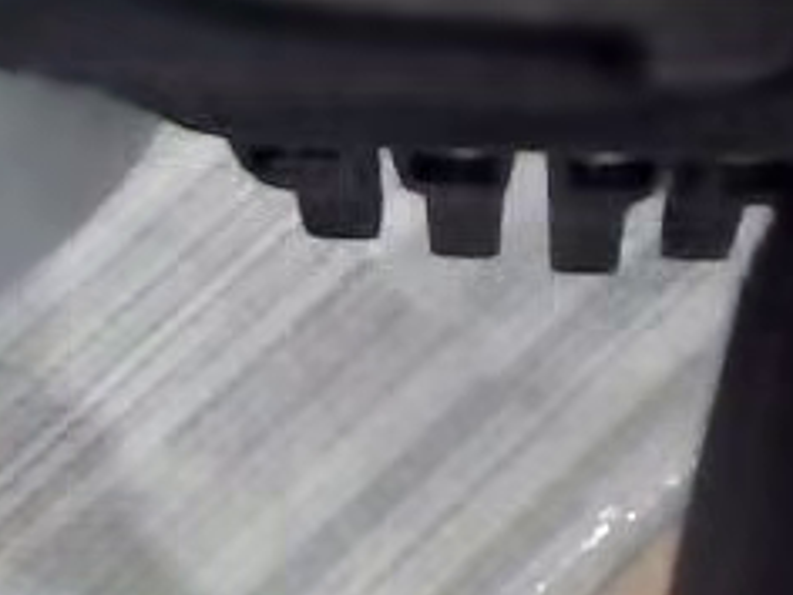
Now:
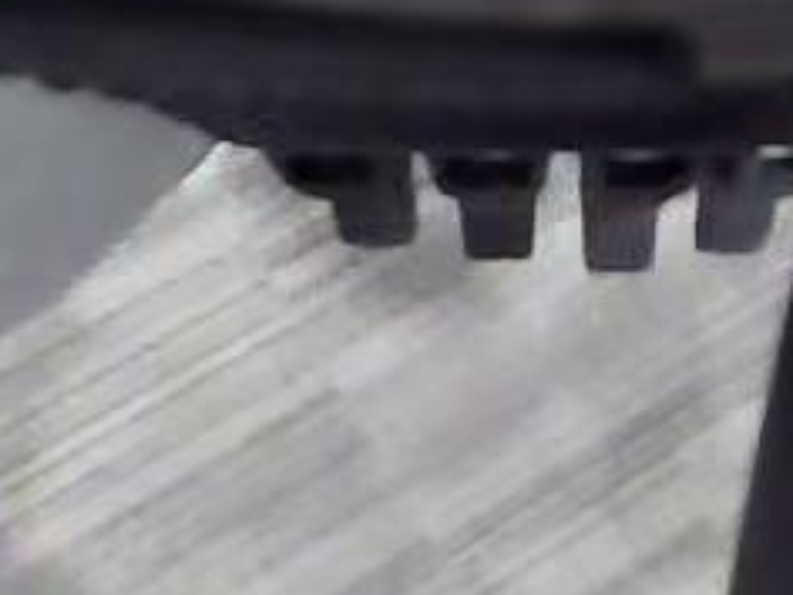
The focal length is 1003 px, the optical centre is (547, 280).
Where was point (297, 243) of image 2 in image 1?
hidden
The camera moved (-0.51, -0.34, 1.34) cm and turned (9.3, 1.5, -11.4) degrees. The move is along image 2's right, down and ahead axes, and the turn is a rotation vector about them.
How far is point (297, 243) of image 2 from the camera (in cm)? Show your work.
Same point in image 1: hidden, so can't triangulate
Depth ≈ 56.1 cm
